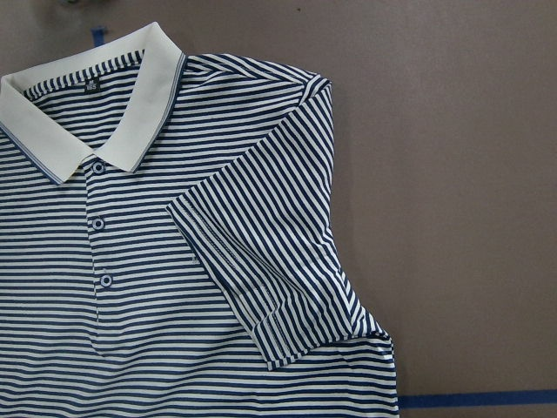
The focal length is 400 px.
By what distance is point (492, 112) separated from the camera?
30.8 centimetres

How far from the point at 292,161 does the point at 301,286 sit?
99mm

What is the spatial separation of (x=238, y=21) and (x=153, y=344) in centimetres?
28.5

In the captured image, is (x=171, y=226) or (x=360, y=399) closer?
(x=360, y=399)

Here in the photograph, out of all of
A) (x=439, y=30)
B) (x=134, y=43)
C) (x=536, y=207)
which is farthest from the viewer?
(x=134, y=43)

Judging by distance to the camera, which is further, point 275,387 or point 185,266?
point 185,266

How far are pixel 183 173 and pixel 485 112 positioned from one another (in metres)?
0.25

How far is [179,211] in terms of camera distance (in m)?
0.34

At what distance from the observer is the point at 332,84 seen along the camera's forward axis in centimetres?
33.2

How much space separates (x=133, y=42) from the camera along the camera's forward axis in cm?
35.5

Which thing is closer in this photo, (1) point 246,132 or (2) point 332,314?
(2) point 332,314

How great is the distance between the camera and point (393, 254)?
0.32m

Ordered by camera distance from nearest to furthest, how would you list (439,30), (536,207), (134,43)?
(536,207) < (439,30) < (134,43)

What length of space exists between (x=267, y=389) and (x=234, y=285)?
8.7cm

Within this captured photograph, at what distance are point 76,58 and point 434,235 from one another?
348 millimetres

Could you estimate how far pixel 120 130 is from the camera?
0.36 metres

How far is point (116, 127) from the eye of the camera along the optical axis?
360 mm

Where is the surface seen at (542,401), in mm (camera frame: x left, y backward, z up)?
(-190, -289, -140)

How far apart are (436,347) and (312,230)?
129mm

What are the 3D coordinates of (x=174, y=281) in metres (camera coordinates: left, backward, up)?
(0.089, -0.341, -0.063)

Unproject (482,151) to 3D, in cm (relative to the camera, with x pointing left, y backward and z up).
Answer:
(-15.5, -30.7, 4.3)

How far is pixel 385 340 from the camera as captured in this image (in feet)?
1.00

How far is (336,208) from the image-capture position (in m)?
0.33
